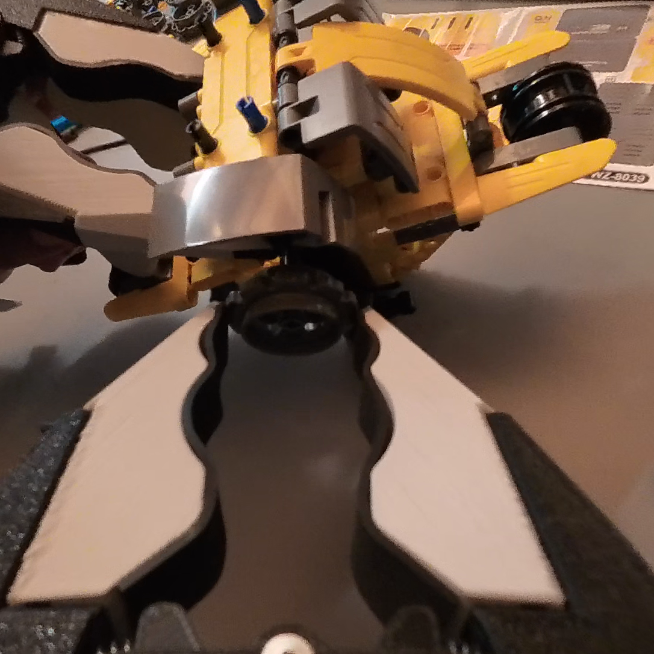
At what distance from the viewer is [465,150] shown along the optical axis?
0.530ft

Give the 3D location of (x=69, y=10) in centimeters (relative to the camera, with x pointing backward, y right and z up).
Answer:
(-18.1, -9.7, 11.6)

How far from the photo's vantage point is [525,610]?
61 millimetres

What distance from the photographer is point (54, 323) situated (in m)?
0.311

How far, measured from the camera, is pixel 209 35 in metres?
0.161

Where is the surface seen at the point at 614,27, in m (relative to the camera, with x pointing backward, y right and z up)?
(-0.282, 0.152, 0.159)

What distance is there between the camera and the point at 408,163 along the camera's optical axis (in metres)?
0.142

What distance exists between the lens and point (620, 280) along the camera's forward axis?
0.211 metres

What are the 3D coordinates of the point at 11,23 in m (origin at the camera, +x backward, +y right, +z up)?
(-0.173, -0.114, 0.107)

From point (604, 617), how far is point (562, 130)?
14.3cm

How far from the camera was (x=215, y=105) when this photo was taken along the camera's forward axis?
0.492 ft

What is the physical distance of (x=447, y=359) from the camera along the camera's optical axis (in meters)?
0.217

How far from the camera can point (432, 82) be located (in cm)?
14.4
